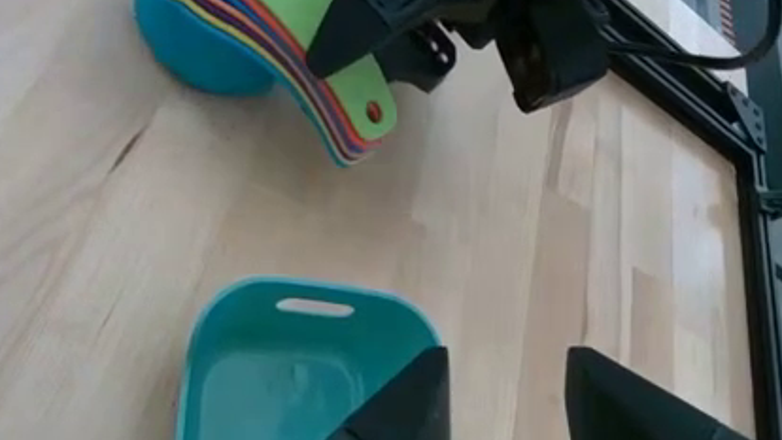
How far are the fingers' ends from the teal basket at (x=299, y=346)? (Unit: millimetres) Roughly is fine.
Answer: ~199 mm
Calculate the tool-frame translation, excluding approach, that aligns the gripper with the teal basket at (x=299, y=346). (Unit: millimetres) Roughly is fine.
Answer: left 86 mm; down 76 mm
